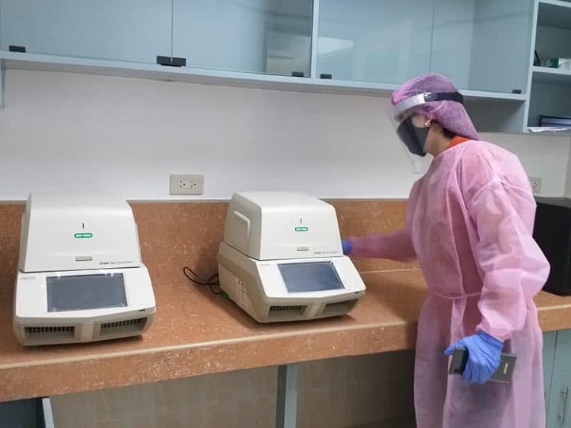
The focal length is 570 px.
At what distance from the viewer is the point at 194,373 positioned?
160 cm

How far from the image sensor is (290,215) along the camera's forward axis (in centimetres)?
182

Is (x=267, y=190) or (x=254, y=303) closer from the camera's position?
(x=254, y=303)

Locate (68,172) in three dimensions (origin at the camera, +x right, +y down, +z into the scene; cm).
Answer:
(-77, -15, 203)

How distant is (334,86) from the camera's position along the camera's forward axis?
207 cm

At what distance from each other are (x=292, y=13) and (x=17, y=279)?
4.12ft

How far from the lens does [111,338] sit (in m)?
1.56

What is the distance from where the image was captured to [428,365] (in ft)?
6.03

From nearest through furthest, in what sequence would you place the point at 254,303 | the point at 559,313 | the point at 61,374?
the point at 61,374
the point at 254,303
the point at 559,313

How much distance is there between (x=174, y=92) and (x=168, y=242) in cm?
57

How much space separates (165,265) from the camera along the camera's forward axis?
2.18 m

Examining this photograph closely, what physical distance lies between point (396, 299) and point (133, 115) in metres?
1.19

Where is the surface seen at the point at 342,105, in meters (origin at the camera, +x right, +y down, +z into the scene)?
(0.24, -0.46, 2.44)

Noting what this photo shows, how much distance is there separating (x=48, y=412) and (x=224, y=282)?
0.74 metres

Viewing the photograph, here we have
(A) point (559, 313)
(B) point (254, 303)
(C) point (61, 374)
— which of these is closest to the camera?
(C) point (61, 374)

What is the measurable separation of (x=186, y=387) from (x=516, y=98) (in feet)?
5.72

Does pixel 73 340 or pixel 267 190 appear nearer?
pixel 73 340

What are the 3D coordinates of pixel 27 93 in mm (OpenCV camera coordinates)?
(-880, -412, 1944)

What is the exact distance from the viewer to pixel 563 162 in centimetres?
294

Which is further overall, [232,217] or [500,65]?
[500,65]

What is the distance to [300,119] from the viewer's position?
7.76 feet

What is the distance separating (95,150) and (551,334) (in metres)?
1.87

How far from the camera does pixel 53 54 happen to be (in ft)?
5.67
